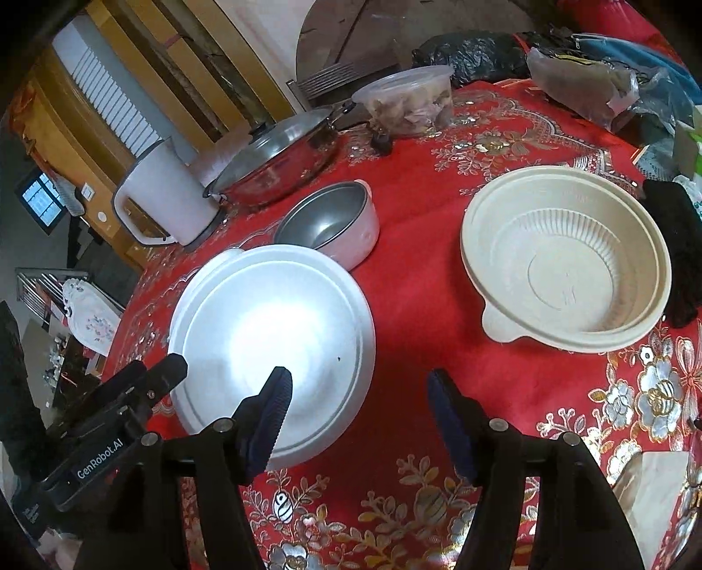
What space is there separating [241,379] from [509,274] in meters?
0.212

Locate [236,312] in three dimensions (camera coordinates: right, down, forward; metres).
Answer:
(-0.093, 0.008, 0.192)

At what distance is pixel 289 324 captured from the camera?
0.665 ft

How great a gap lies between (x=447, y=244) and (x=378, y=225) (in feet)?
0.212

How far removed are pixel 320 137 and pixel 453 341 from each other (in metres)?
0.356

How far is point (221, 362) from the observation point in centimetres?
18.4

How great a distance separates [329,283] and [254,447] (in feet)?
0.403

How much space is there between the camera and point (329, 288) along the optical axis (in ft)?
0.589

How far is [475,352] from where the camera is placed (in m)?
0.156

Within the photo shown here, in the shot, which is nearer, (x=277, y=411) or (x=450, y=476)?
(x=277, y=411)

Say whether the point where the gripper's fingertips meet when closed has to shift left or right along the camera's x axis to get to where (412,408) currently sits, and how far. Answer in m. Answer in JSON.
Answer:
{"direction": "right", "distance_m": 0.032}

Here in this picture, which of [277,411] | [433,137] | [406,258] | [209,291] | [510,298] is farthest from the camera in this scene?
[433,137]

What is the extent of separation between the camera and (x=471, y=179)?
0.244m

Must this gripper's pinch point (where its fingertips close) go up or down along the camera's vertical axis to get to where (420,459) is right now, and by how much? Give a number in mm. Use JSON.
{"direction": "down", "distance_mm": 55}

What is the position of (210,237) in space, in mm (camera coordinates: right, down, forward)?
(-308, -135, 493)

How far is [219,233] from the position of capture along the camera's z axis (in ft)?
1.566

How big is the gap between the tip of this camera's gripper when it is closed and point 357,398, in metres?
0.016

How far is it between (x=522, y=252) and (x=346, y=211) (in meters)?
0.174

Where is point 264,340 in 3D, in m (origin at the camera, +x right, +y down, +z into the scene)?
(-0.073, 0.029, 0.199)

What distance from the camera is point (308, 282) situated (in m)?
0.187

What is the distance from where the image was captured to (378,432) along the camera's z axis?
15.5 centimetres

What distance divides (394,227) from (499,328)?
16.2cm

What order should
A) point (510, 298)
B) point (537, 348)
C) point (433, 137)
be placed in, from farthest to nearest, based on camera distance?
point (433, 137), point (537, 348), point (510, 298)

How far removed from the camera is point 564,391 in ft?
0.380

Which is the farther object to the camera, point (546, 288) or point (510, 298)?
point (546, 288)

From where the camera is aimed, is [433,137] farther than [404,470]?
Yes

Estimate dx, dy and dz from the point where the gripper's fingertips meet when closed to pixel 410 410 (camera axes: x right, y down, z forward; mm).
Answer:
(31, 30, 25)
